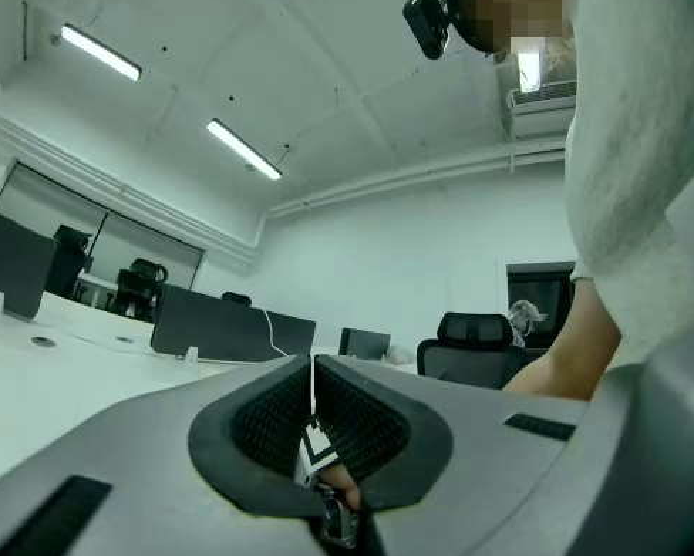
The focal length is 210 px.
Input: From where the camera stands, is pixel <406, 292> or pixel <344, 340> closer?
Output: pixel <344, 340>
Input: From where the camera stands, is pixel <386, 307> or pixel <279, 216> closer?
Output: pixel <386, 307>
Input: From where the camera stands, is pixel <189, 186> or pixel <302, 108> closer?
Output: pixel <302, 108>
Input: Let me know whether pixel <145, 124> is farther from the camera than 0.8 m.
Output: yep
